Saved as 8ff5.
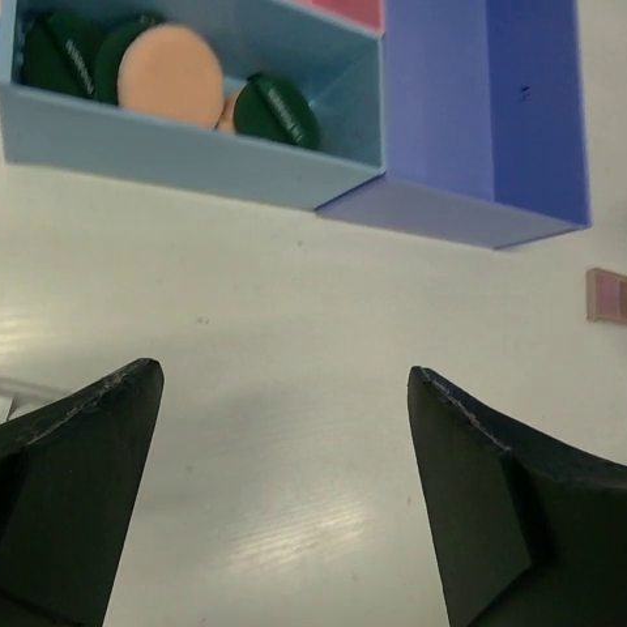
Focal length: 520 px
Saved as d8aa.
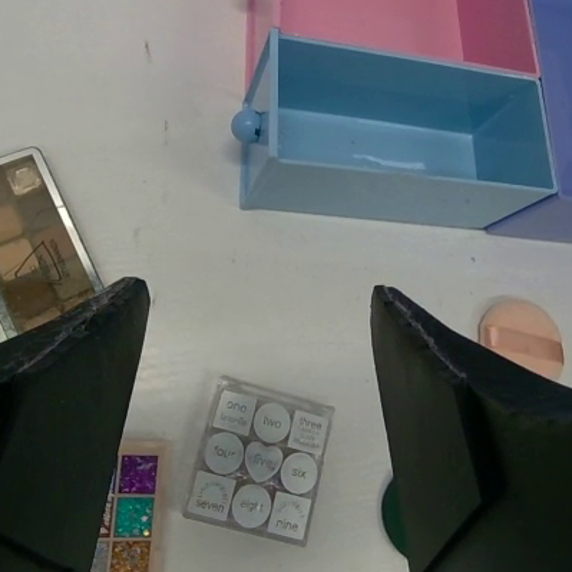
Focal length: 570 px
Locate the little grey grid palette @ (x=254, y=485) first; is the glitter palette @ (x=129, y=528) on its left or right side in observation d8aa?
left

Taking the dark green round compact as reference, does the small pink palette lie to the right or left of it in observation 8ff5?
right

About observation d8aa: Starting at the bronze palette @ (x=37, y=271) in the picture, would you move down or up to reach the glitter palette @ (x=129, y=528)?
down

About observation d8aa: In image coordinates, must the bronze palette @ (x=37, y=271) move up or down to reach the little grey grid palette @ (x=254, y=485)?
down

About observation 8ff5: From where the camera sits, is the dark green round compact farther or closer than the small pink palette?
closer

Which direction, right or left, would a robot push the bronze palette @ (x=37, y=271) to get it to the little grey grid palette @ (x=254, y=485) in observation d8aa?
right

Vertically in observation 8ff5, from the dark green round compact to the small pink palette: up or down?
down

